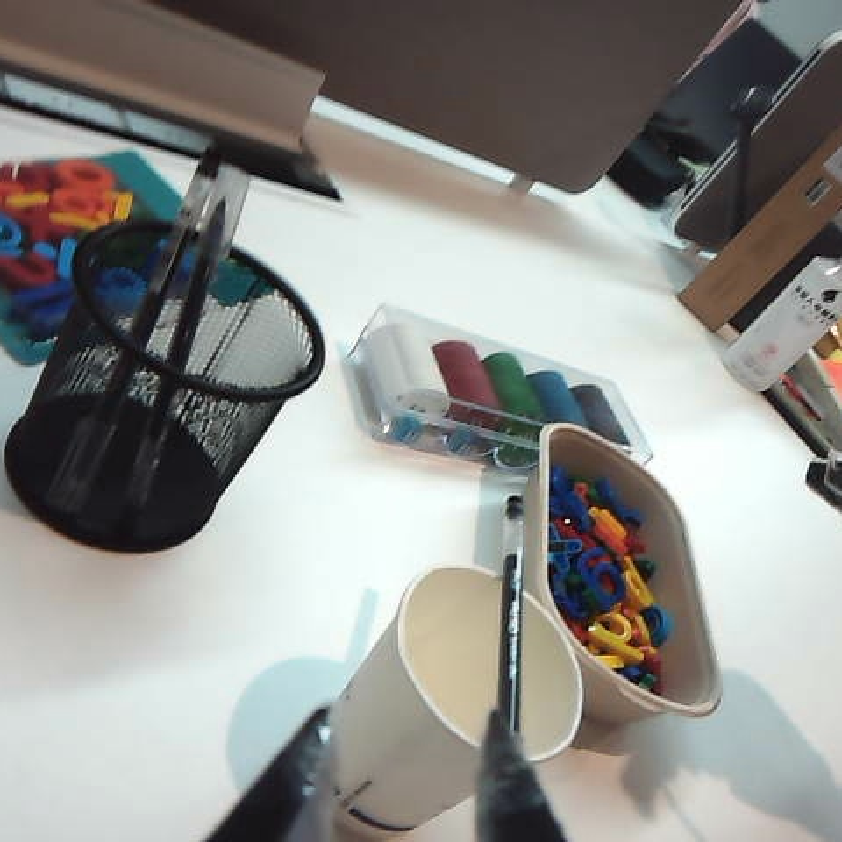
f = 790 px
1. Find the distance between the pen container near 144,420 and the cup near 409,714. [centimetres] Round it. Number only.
13
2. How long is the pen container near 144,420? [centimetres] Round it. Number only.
11
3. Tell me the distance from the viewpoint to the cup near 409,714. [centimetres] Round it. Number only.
24
